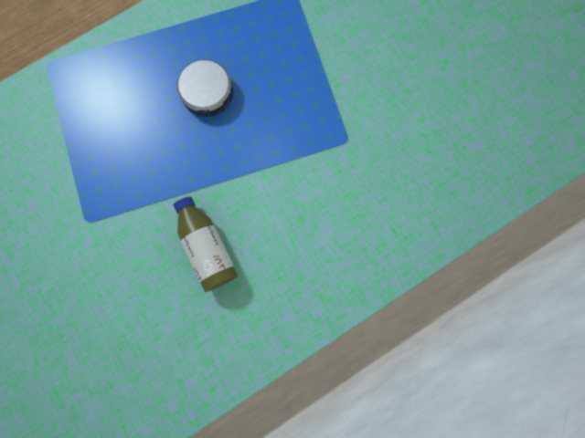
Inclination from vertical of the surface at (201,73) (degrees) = 90°
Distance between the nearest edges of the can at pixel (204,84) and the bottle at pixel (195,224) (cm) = 14 cm
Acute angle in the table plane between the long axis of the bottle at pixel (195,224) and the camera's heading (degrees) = 24°
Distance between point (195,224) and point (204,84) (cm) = 22 cm
